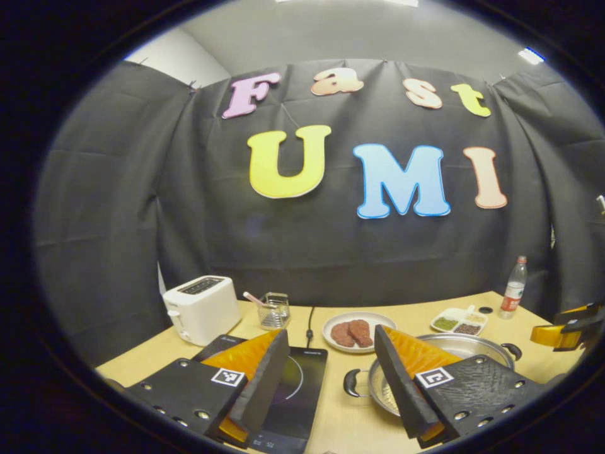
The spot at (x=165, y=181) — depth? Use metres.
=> 0.868 m or so.
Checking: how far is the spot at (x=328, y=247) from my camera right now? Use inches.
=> Approximately 29.0 in.
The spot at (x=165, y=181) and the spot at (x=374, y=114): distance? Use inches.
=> The distance is about 42.3 in.
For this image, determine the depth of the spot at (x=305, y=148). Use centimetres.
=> Approximately 74.3 cm.
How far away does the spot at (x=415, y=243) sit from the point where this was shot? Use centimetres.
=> Roughly 67.0 cm.
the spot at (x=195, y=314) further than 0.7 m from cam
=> No
